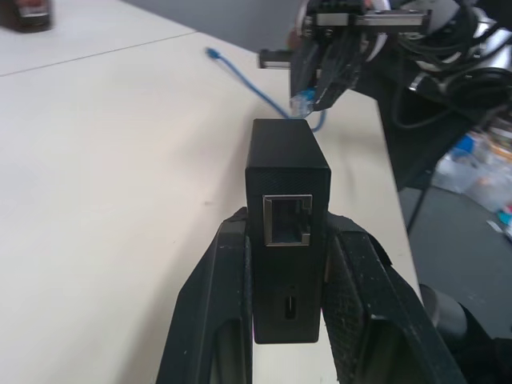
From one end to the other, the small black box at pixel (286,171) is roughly 71 mm.
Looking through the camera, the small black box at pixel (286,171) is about 75 mm away.
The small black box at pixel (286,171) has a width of 19 mm.
